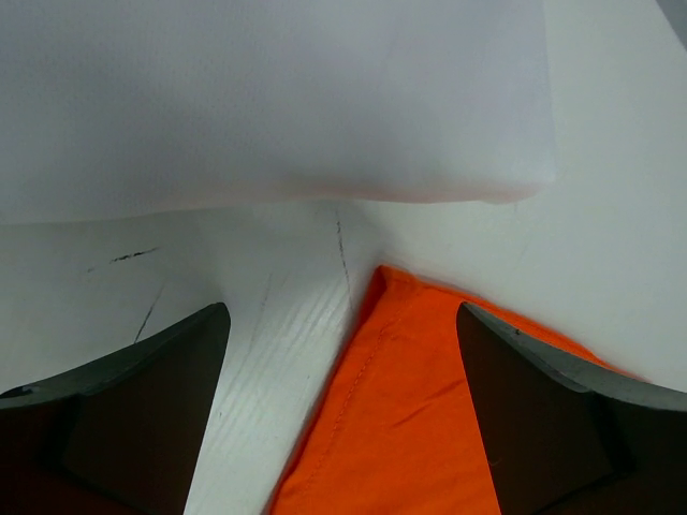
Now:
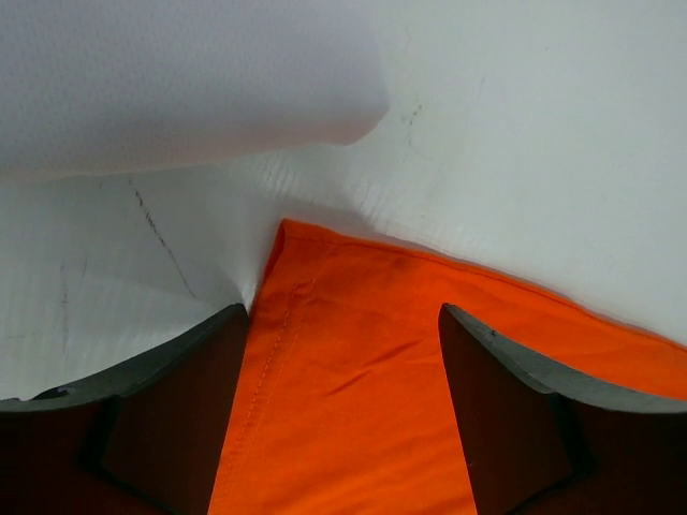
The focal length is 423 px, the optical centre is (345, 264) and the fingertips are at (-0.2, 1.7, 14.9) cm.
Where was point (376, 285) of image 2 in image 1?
[443, 326]
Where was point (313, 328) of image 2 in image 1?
[391, 363]
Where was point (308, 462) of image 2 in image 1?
[369, 493]
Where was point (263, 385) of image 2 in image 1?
[344, 413]
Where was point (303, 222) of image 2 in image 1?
[395, 269]
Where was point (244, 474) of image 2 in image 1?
[314, 504]
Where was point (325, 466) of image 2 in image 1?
[382, 498]
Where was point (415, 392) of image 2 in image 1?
[463, 426]
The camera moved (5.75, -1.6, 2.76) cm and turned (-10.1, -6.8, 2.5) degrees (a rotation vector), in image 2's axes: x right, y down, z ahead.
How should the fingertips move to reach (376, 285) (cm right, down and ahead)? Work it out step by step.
Same point in image 1: (443, 326)
Lens distortion: small
Without the rotation = (443, 326) rotated by (10.1, 6.8, -2.5) degrees = (498, 246)
Parallax in x = 498 - 376 = 122 px
Pixels from centre = 498 - 345 = 153 px
Depth = (focal length * move right - pixels from centre * move ahead) / parallax = (423 * 5.75 - 153 * 2.76) / 122 = (2432.25 - 422.28) / 122 = 2009.97 / 122 = 16.5 cm
Right of the camera = (x - centre x) * depth / focal length = (376 - 345) * 16.5 / 423 = 1.2 cm
Down from the camera = (y - centre y) * depth / focal length = (285 - 264) * 16.5 / 423 = 0.8 cm
From the fingertips = (right, down, depth) - fingertips = (1.2, 0.8, 16.5) - (-0.2, 1.7, 14.9) = (1.4, -0.9, 1.6) cm
Between the fingers? no
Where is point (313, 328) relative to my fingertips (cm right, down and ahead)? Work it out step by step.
Same point in image 1: (391, 363)
Lens distortion: small
Without the rotation = (391, 363) rotated by (10.1, 6.8, -2.5) degrees = (444, 285)
Parallax in x = 444 - 313 = 131 px
Pixels from centre = 444 - 345 = 99 px
Depth = (focal length * move right - pixels from centre * move ahead) / parallax = (423 * 5.75 - 99 * 2.76) / 131 = (2432.25 - 273.24) / 131 = 2159.01 / 131 = 16.5 cm
Right of the camera = (x - centre x) * depth / focal length = (313 - 345) * 16.5 / 423 = -1.2 cm
Down from the camera = (y - centre y) * depth / focal length = (328 - 264) * 16.5 / 423 = 2.5 cm
From the fingertips = (right, down, depth) - fingertips = (-1.2, 2.5, 16.5) - (-0.2, 1.7, 14.9) = (-1.0, 0.8, 1.6) cm
Between the fingers? maybe
